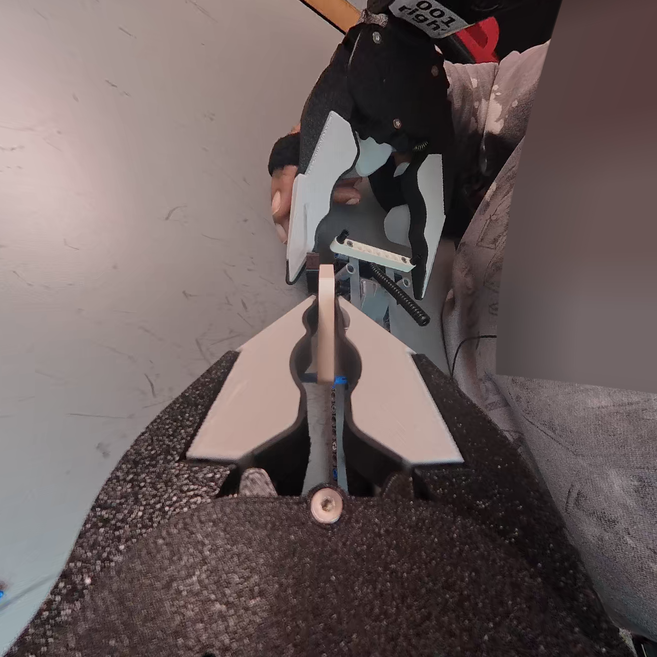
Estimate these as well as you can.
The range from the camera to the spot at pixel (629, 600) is 0.19 m.
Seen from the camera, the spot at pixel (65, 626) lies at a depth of 0.04 m.
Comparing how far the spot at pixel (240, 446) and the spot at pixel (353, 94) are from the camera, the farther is the spot at pixel (353, 94).
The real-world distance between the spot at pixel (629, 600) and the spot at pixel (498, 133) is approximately 0.43 m.
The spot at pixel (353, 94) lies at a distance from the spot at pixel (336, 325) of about 0.14 m.
